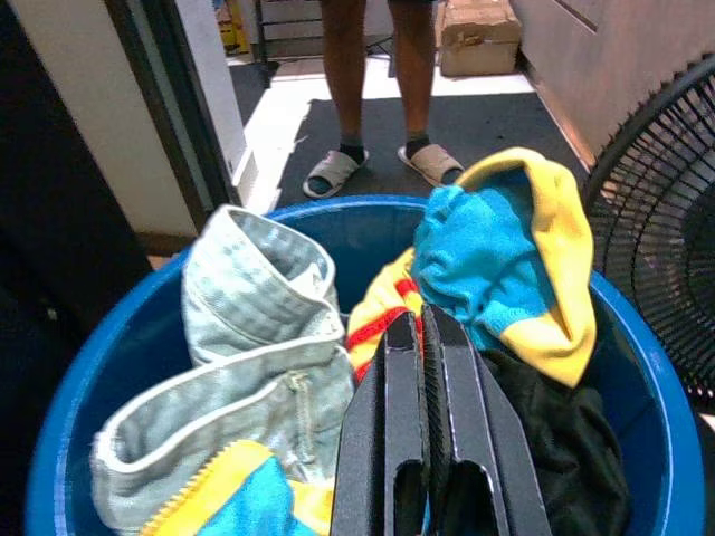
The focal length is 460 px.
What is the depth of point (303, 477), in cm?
24.2
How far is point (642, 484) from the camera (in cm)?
21.4
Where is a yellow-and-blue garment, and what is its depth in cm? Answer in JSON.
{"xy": [505, 248], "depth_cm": 29.9}
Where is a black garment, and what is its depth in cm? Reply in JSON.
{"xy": [574, 447], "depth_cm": 22.3}
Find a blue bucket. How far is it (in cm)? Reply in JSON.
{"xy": [135, 351], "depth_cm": 27.4}
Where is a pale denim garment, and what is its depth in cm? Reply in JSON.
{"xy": [259, 289], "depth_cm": 26.1}
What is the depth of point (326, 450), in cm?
26.4
